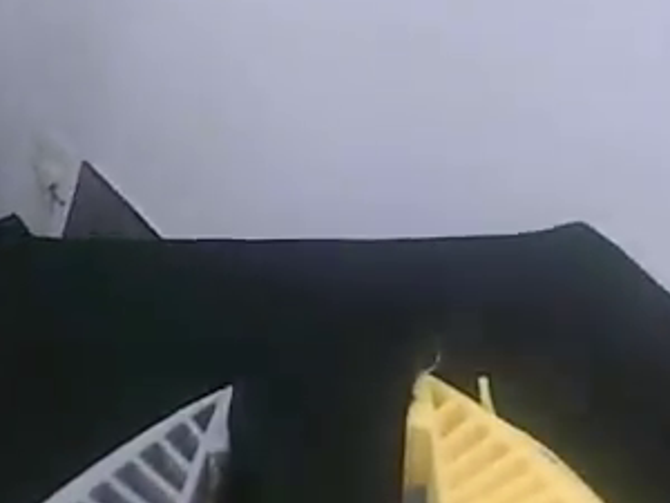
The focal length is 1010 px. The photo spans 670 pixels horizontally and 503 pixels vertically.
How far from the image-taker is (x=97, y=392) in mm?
438

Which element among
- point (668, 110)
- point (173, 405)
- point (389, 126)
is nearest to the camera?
point (173, 405)

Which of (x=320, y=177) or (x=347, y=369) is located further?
(x=320, y=177)

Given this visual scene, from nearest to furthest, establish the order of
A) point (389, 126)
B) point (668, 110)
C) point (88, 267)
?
1. point (88, 267)
2. point (668, 110)
3. point (389, 126)

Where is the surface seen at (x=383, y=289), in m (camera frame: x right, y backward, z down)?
(0.029, -0.615, 0.023)

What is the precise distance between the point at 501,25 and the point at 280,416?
0.467m

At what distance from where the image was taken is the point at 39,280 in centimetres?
50.8

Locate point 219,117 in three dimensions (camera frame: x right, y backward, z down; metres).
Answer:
(-0.124, -1.095, -0.145)

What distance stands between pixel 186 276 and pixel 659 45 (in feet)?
1.277

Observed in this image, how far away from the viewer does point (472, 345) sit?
583 millimetres

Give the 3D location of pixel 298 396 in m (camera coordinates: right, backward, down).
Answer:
(-0.017, -0.480, 0.068)

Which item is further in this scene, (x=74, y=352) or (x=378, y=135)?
(x=378, y=135)

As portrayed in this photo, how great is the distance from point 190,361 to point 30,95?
3.273ft

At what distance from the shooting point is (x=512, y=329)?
61.9 cm

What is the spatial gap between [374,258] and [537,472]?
55.0 centimetres

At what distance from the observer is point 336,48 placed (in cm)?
95.3

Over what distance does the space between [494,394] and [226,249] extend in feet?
0.589

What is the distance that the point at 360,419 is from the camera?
0.479m

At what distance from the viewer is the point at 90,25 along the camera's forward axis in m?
1.251

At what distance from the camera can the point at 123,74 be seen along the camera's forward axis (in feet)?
3.983

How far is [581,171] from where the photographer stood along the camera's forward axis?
78.4 centimetres

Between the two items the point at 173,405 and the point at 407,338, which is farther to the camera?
the point at 407,338

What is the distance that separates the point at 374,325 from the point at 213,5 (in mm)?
609
